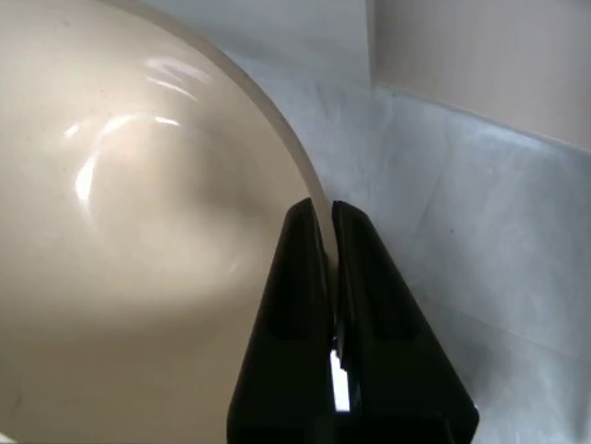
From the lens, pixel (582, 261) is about 60 centimetres away.
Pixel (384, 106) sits 62 centimetres from the camera.
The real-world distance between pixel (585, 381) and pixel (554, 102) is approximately 41 centimetres.
